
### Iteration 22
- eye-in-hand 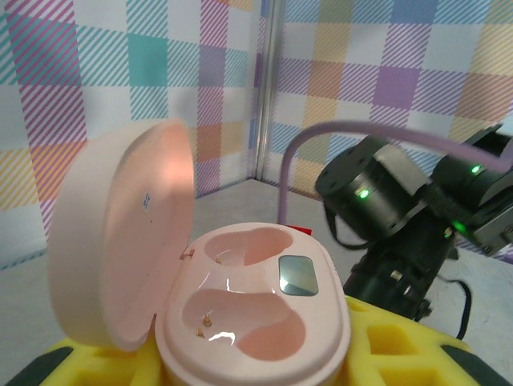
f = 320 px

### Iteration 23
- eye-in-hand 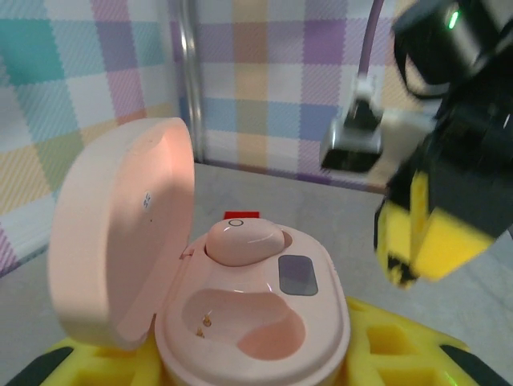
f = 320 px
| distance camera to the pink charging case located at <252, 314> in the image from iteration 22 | 6 centimetres |
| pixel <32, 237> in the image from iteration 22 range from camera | 50 centimetres |
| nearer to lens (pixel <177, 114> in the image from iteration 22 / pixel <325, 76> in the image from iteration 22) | Pixel <177, 114> in the image from iteration 22 |
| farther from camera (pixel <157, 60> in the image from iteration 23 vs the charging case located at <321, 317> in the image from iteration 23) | Pixel <157, 60> in the image from iteration 23 |
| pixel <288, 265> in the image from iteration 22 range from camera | 7 centimetres |
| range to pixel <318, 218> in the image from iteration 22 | 72 centimetres |
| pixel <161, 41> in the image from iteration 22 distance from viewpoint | 60 centimetres |
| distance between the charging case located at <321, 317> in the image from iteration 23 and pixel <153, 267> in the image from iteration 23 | 4 centimetres |
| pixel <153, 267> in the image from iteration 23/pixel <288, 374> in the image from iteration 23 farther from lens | Pixel <153, 267> in the image from iteration 23 |
